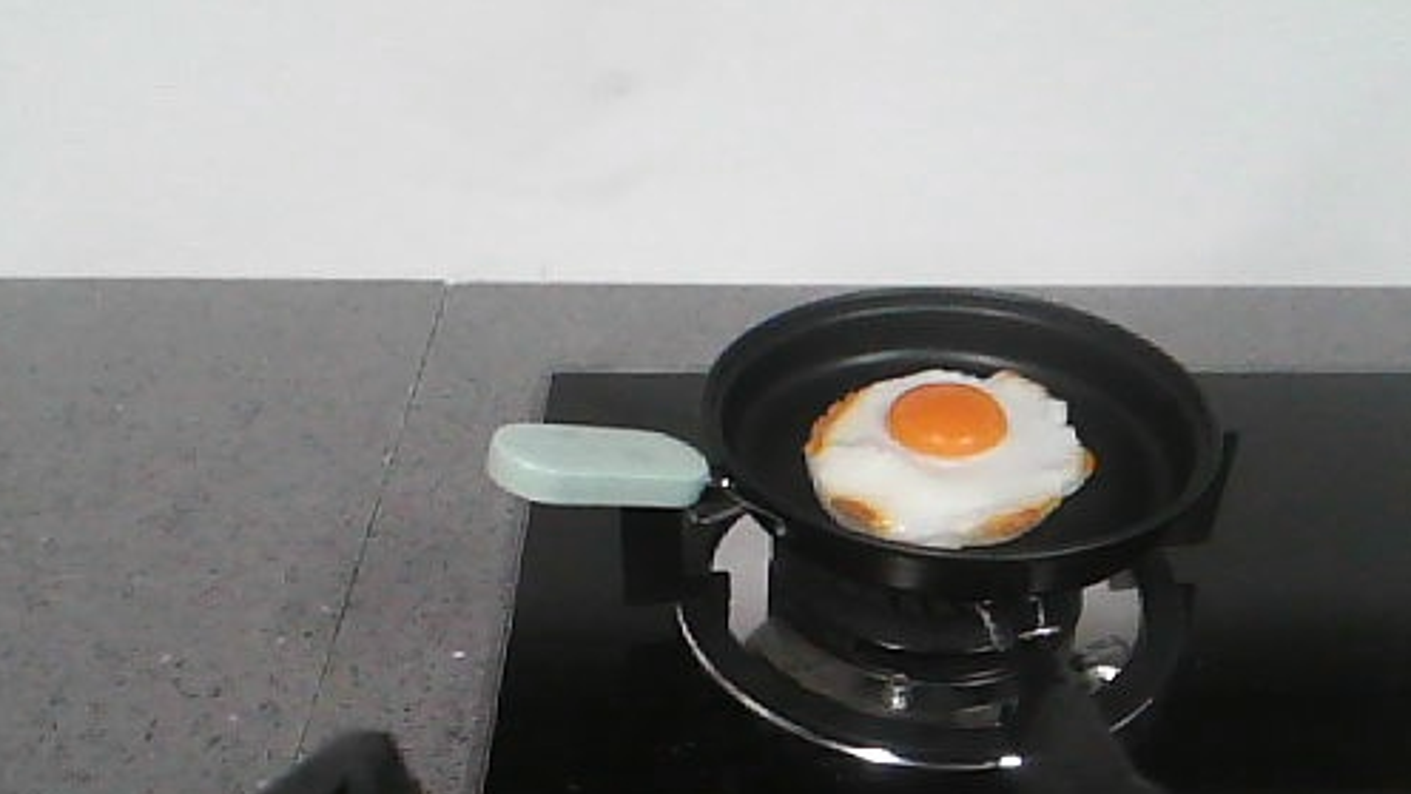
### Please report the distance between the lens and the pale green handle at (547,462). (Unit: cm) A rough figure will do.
roughly 37 cm

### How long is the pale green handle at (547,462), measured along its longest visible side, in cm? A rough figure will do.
roughly 6 cm

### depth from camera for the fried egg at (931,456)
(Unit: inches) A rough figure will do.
roughly 18 in

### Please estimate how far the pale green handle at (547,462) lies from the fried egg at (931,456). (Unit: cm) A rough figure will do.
roughly 14 cm

